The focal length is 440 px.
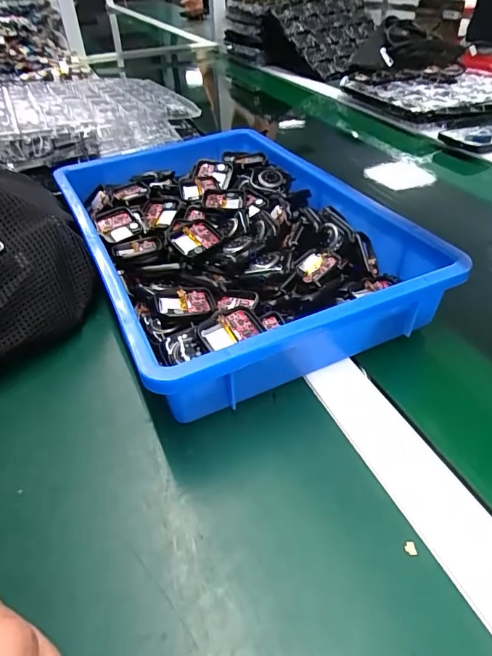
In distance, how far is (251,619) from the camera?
0.214m

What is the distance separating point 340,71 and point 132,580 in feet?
3.852

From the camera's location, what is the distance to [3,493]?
0.269 meters

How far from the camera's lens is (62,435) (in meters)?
0.302

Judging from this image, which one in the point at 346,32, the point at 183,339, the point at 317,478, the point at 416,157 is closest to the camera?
the point at 317,478

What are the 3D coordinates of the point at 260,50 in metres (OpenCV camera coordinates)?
(0.041, -0.767, 1.217)

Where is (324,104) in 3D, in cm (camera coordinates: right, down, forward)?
(19.8, -56.0, 110.5)

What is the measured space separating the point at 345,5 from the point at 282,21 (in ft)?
0.750

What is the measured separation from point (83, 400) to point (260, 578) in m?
0.178

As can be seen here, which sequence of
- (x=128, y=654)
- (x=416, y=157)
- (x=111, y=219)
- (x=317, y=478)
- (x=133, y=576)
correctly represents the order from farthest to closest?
(x=416, y=157) → (x=111, y=219) → (x=317, y=478) → (x=133, y=576) → (x=128, y=654)

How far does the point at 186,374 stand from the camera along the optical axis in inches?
9.90

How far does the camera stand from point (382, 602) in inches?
8.45

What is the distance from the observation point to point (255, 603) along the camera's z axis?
8.67 inches

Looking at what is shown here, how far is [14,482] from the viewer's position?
0.274m

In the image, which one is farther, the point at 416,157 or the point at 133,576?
the point at 416,157

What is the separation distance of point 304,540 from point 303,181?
36.0cm

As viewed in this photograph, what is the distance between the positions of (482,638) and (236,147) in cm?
52.1

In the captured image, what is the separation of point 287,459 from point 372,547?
69 millimetres

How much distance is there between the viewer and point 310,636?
0.681ft

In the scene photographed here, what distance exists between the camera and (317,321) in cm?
28.1

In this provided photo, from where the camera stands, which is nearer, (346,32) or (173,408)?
(173,408)

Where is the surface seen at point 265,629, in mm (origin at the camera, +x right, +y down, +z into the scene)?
(10, 145, 211)

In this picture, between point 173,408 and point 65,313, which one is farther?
point 65,313
